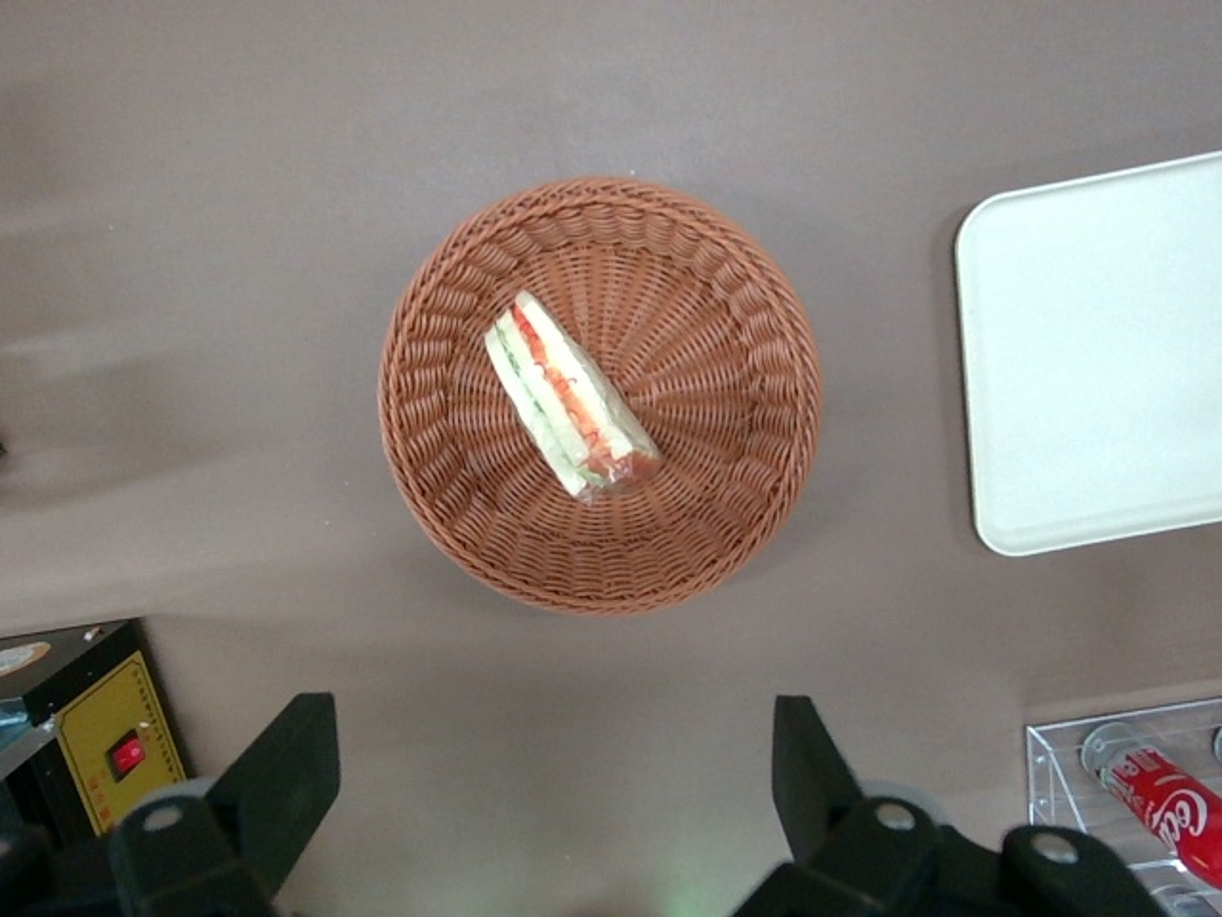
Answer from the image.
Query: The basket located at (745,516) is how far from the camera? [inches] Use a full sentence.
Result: The basket located at (745,516) is at a depth of 20.6 inches.
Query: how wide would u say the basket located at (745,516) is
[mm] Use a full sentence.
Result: The basket located at (745,516) is approximately 291 millimetres in width.
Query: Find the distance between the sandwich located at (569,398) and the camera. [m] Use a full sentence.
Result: The camera sees the sandwich located at (569,398) at a depth of 0.444 metres.
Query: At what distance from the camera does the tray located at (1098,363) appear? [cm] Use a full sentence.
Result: The distance from the camera to the tray located at (1098,363) is 53.5 centimetres.
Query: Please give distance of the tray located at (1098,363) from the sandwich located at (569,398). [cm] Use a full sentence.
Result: In the real scene, the tray located at (1098,363) and the sandwich located at (569,398) are separated by 39.1 centimetres, point to point.
